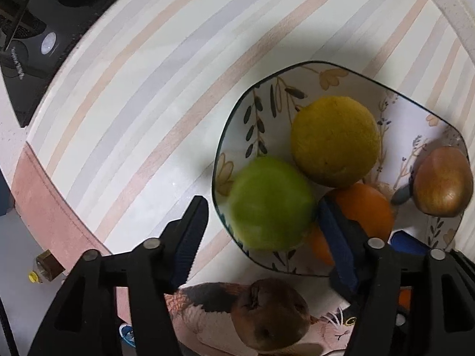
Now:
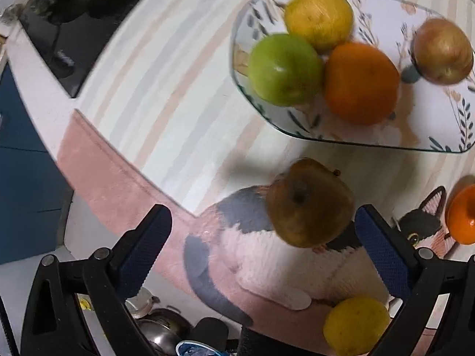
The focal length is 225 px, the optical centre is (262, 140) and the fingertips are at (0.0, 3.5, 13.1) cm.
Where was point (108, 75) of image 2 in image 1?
[61, 115]
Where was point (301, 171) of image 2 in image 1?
[271, 309]
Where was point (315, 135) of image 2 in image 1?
[290, 269]
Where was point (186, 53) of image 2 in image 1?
[154, 121]
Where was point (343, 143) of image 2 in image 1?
[315, 275]
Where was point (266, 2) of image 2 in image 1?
[274, 86]
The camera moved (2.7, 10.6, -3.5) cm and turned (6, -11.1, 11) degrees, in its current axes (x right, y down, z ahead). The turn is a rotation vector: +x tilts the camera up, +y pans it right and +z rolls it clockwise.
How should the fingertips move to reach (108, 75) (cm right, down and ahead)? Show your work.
In image 1: (61, 115)
Lens distortion: too large to triangulate
Estimated depth ~ 21.8 cm
Right of the camera ~ -18.7 cm
Down from the camera ~ -8.0 cm
Offset = (right, down, depth) - fingertips = (-18.7, -8.0, 21.8) - (0.0, 3.5, 13.1) = (-18.7, -11.5, 8.7) cm
Between the fingers? no
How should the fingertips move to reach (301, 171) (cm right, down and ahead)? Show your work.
In image 1: (271, 309)
Lens distortion: too large to triangulate
Estimated depth ~ 13.7 cm
Right of the camera = (x - centre x) * depth / focal length = (301 - 262) * 13.7 / 225 = 2.4 cm
Down from the camera = (y - centre y) * depth / focal length = (171 - 140) * 13.7 / 225 = 1.9 cm
Offset = (right, down, depth) - fingertips = (2.4, 1.9, 13.7) - (0.0, 3.5, 13.1) = (2.4, -1.6, 0.6) cm
Between the fingers? maybe
